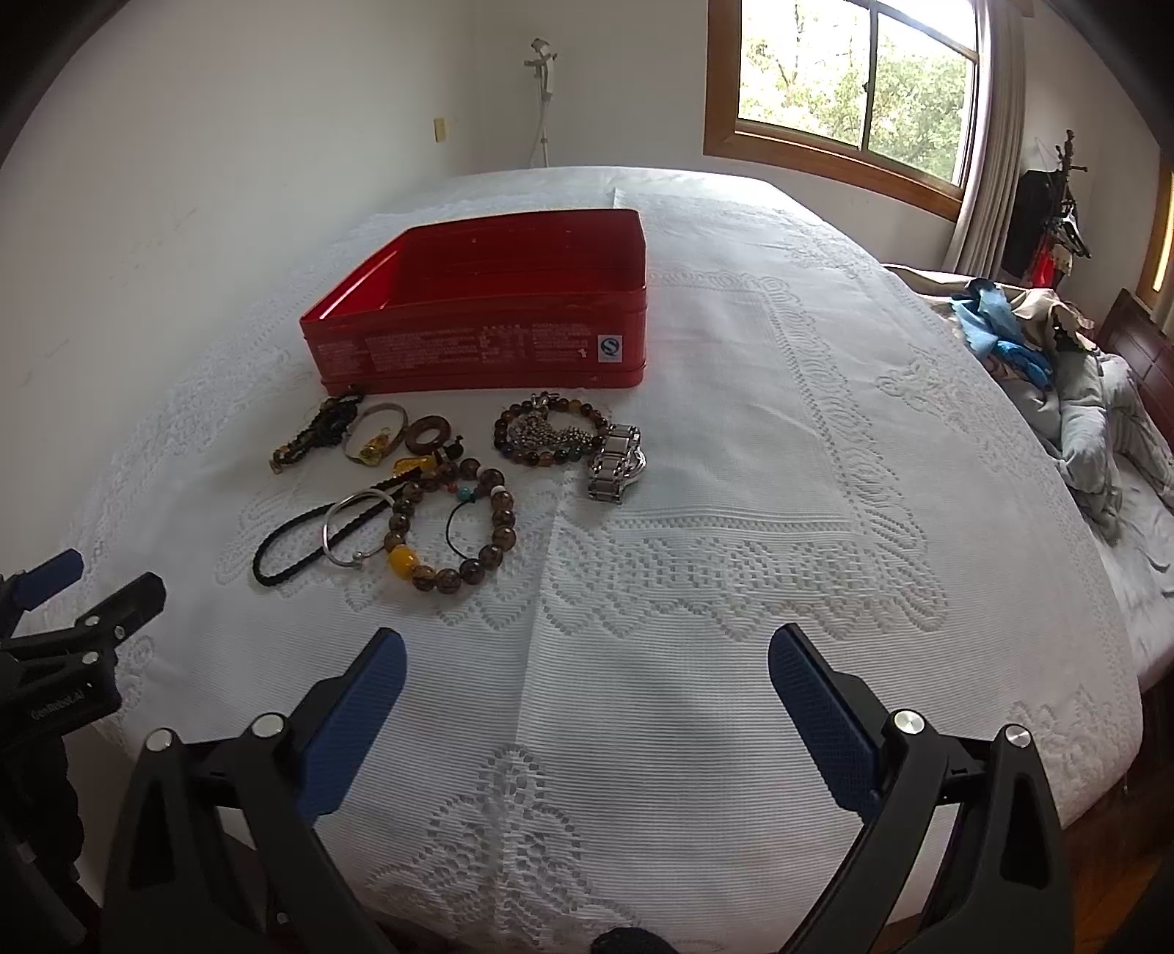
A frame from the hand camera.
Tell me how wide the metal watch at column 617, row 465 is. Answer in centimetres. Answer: About 2.5 centimetres, judging by the image.
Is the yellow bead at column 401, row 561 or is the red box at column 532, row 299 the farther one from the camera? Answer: I think the red box.
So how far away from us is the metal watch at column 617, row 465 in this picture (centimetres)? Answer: Its depth is about 22.7 centimetres.
